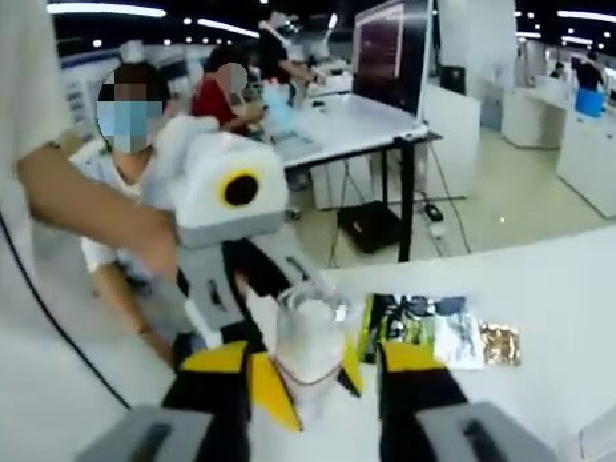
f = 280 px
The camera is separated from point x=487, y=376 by 10 inches.
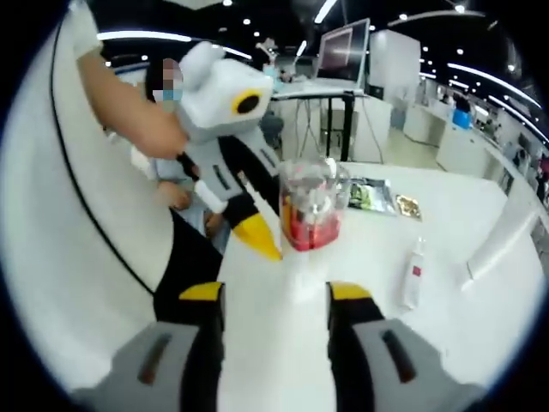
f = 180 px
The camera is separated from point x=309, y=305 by 7 inches.
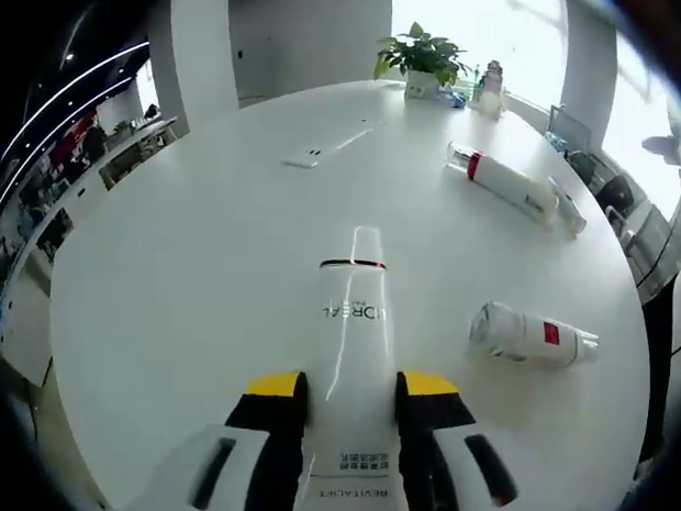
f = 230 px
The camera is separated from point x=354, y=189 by 10 inches.
